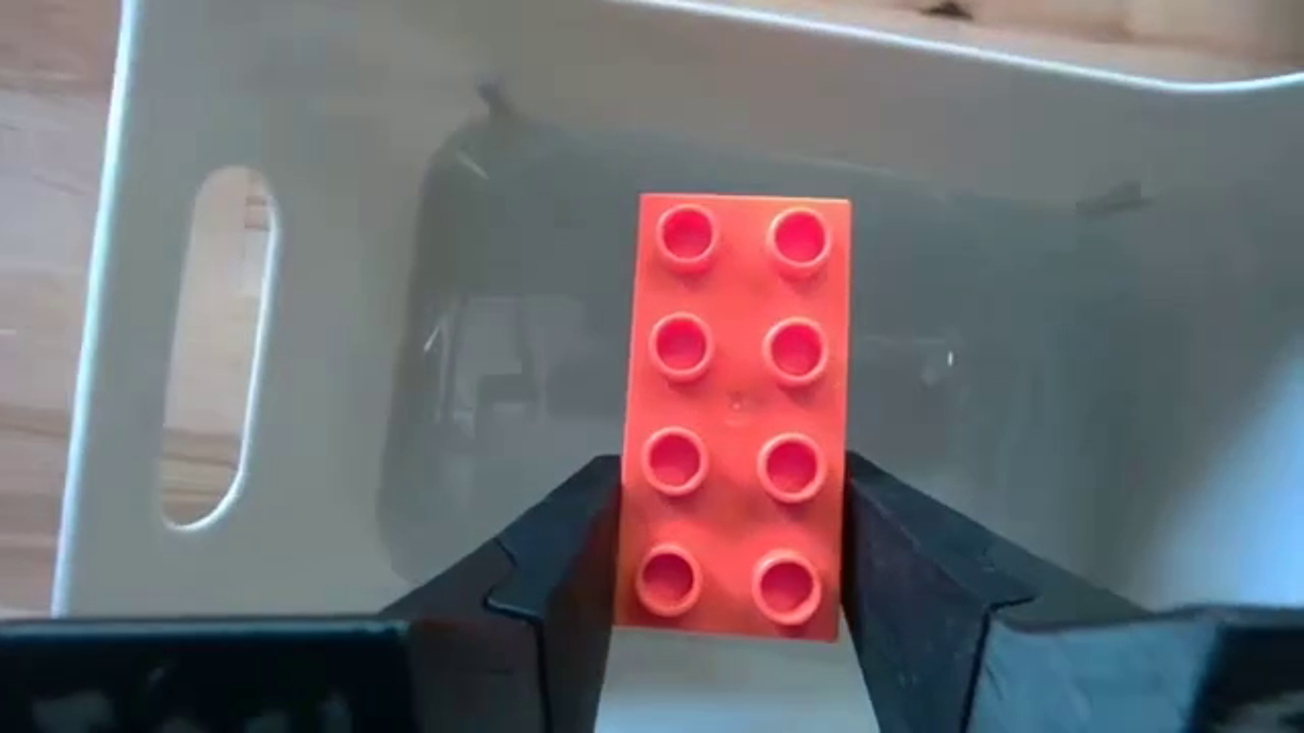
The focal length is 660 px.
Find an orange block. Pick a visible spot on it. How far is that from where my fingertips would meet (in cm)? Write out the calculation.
Where the fingertips would meet: at (728, 481), depth ~ 10.9 cm
Orange block: at (736, 418), depth ~ 9.5 cm
Forward = object depth - fingertip depth = 9.5 - 10.9 = -1.4 cm
Right of the fingertips ~ 0.0 cm
Down from the fingertips ~ -1.1 cm
Distance = sqrt(forward**2 + right**2 + down**2) = sqrt((-1.4)**2 + 0.0**2 + (-1.1)**2) = 1.8 cm
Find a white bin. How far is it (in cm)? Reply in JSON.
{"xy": [459, 129], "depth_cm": 16.1}
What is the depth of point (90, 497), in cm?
8.7
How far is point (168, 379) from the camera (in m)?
0.095
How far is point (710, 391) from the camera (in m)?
0.096
